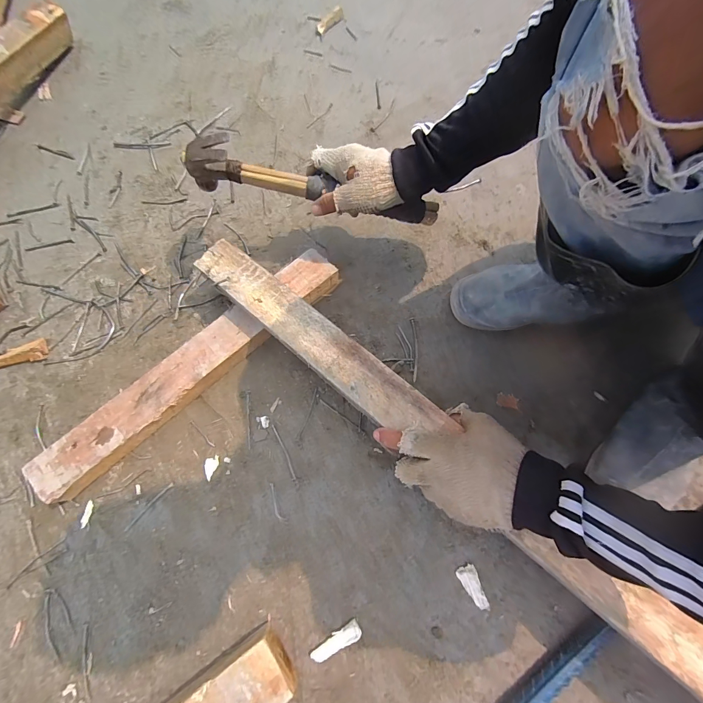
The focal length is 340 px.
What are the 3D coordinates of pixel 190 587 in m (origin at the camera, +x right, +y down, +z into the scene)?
(-0.193, 0.282, 0.408)

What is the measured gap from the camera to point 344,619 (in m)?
0.402

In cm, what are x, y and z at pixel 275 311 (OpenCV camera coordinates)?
(-9.7, -5.1, 43.4)

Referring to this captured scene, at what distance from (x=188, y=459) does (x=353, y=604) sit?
272 mm

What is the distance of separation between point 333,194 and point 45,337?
46.5 cm

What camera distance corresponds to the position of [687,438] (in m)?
0.407

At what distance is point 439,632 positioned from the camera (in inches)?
15.95

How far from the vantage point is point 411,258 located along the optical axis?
1.863ft

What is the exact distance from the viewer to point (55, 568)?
41.2 cm

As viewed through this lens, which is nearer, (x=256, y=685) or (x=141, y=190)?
(x=256, y=685)

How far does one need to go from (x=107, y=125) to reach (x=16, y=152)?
0.536 ft

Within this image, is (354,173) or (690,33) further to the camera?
(354,173)

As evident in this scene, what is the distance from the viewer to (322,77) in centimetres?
68.8

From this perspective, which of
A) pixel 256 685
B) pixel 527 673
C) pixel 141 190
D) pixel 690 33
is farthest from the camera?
pixel 141 190

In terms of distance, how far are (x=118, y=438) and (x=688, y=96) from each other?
1.819ft

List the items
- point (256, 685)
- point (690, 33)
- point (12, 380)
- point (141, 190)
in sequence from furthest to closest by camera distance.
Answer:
point (141, 190) > point (12, 380) > point (256, 685) > point (690, 33)

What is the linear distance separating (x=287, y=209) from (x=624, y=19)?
1.653ft

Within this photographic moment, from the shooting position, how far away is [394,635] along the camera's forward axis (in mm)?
402

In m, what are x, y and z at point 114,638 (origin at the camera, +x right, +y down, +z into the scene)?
(-0.271, 0.328, 0.392)

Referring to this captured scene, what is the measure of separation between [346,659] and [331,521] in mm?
146

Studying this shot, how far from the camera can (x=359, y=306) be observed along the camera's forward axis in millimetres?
532

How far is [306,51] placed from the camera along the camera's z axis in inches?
27.92

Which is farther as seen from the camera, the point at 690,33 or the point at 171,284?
the point at 171,284
